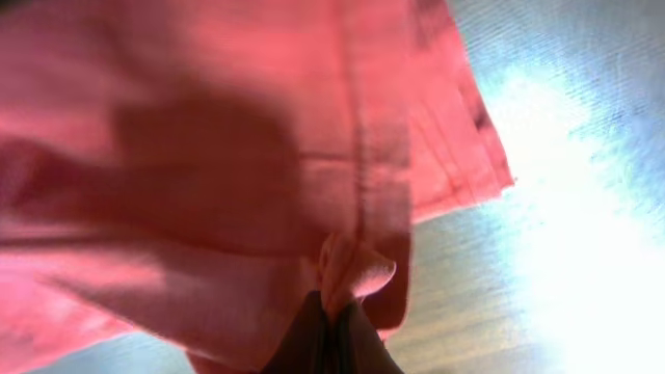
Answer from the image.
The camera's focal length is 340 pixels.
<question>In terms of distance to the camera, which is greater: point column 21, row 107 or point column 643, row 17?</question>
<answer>Point column 21, row 107</answer>
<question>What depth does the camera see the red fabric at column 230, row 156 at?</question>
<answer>Approximately 6.2 inches</answer>
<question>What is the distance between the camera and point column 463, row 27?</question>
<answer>Approximately 4.8 inches</answer>
